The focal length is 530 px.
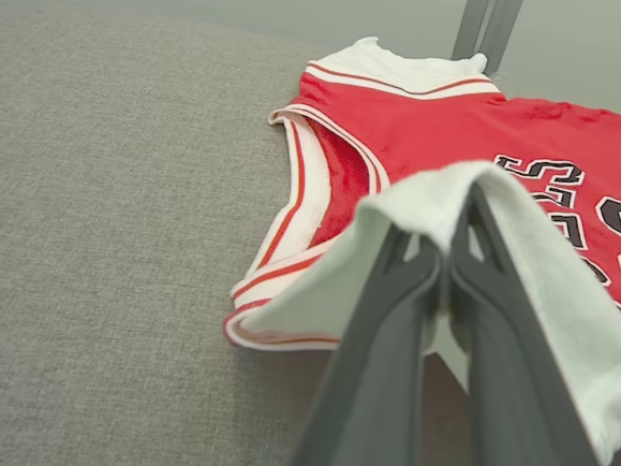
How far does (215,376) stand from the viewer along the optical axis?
233mm

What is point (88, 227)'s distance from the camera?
27.9 centimetres

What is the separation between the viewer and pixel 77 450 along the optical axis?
0.702 ft

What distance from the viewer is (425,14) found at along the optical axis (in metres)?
0.718

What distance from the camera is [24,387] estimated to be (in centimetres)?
22.8

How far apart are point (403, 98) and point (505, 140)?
83 millimetres

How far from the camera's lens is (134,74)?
0.383 meters

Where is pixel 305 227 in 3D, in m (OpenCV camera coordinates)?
(-0.002, -0.004, 0.282)

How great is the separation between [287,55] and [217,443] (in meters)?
0.319

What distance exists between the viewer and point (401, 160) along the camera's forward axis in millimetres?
329

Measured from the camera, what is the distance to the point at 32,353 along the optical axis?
23.6 centimetres

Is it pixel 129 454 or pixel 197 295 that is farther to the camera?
pixel 197 295

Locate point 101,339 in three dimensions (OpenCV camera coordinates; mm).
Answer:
(-83, 42, 241)

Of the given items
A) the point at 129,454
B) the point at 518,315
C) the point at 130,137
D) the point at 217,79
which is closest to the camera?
the point at 518,315

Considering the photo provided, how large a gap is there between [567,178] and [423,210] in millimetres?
293

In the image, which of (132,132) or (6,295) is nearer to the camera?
(6,295)

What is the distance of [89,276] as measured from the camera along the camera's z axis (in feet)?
0.855

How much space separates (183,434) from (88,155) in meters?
0.171

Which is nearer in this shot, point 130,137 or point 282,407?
point 282,407

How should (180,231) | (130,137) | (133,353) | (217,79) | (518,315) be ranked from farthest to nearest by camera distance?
(217,79), (130,137), (180,231), (133,353), (518,315)

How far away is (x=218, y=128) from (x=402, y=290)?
28.6 centimetres

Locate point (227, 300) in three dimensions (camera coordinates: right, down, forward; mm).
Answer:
(-36, 29, 256)

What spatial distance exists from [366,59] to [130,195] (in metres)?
0.225
